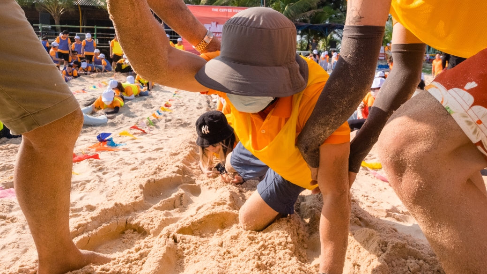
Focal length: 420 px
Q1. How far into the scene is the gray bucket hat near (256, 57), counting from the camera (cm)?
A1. about 101.1 cm

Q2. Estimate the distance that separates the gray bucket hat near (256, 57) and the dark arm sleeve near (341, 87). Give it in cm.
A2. about 25.0 cm

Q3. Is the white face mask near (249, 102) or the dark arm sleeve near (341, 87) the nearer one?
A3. the dark arm sleeve

